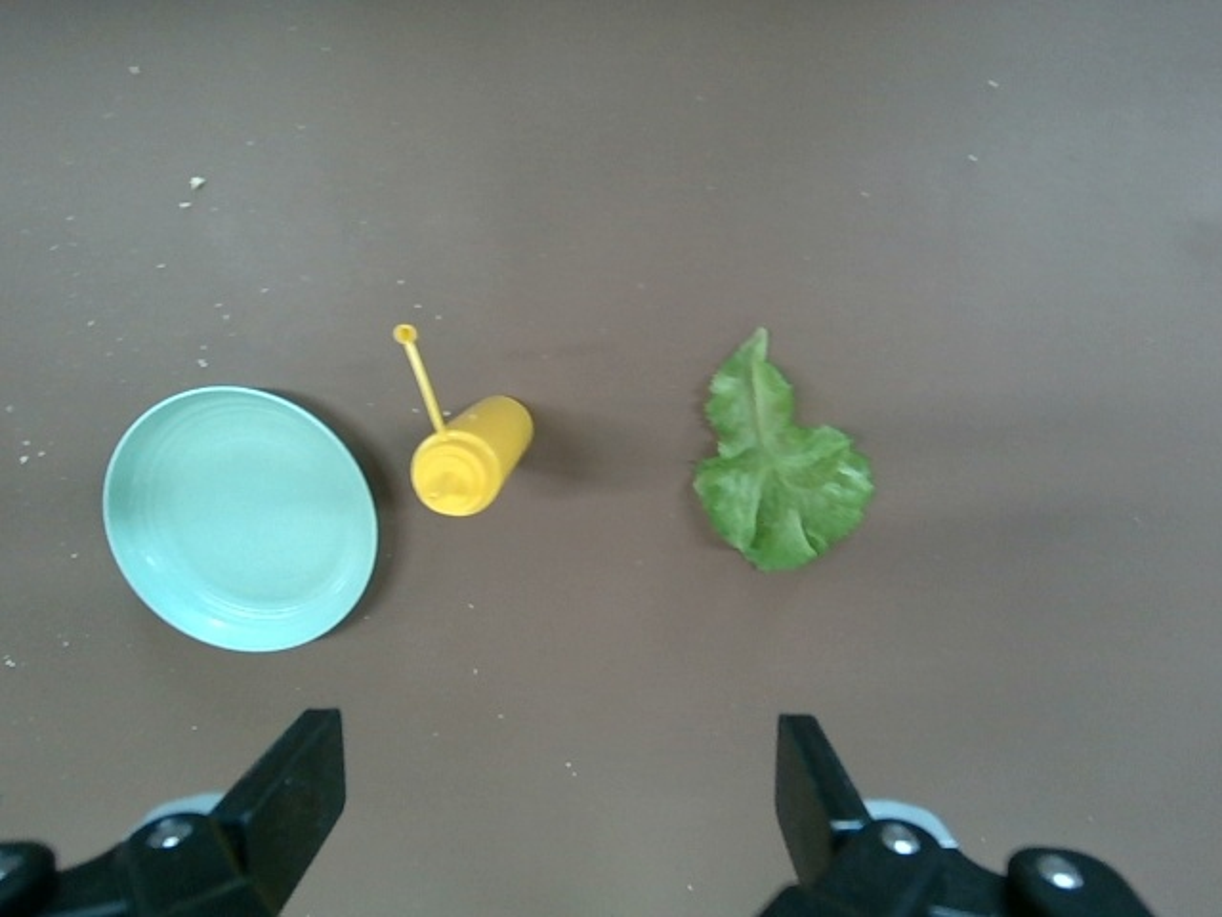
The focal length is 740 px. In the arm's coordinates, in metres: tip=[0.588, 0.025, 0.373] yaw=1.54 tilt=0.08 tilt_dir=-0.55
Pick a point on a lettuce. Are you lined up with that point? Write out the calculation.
Lettuce: at (779, 469)
Going straight down, the gripper lands at: (617, 447)
Error right in the picture ≈ 0.116 m
Error up in the picture ≈ -0.015 m
Picture right, in the arm's axes = (cos(yaw), sin(yaw)) = (cos(1.54), sin(1.54)) = (0.031, 1.000)
Picture up, in the arm's axes = (-sin(yaw), cos(yaw)) = (-1.000, 0.031)
Move = error right · picture right + error up · picture up = 0.116 · (0.031, 1.000) + (-0.015) · (-1.000, 0.031) = (0.019, 0.116) m
Goal = tip + move = (0.588, 0.025) + (0.019, 0.116) = (0.607, 0.141) m
Distance to move = √(0.019² + 0.116²) = 0.118 m
Lined up (within 0.02 m)? 0.118 ≥ 0.02, so no
